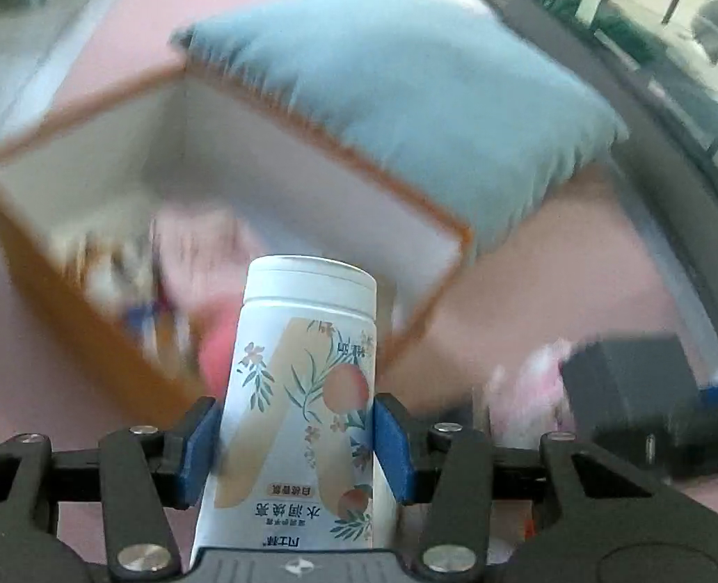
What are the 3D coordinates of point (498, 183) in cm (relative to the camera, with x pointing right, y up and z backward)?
(12.5, 9.5, -44.1)

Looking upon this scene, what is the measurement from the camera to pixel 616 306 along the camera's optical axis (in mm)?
507

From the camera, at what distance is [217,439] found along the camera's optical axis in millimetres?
122

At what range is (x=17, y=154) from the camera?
0.286m

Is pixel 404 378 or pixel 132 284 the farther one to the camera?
pixel 404 378

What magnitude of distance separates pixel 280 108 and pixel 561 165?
303 millimetres

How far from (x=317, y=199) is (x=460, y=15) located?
368 millimetres

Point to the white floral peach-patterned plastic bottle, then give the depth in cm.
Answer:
(303, 403), 12.2 cm

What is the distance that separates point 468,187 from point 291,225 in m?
0.154

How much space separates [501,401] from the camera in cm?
36.8

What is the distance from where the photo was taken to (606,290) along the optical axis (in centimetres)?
52.0

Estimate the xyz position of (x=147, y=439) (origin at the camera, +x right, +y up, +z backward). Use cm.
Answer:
(-4.3, -3.1, -9.8)

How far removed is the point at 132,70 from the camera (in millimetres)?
543

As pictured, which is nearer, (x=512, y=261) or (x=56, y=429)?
(x=56, y=429)

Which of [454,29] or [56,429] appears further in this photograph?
[454,29]

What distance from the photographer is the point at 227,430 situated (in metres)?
0.121

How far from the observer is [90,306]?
23.6 cm

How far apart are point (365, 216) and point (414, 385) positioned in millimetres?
132
